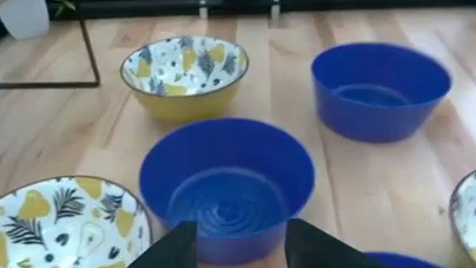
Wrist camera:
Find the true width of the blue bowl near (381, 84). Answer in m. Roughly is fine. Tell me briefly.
Somewhere near 0.11 m.
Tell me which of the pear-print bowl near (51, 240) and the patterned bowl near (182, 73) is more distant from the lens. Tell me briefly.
Probably the patterned bowl.
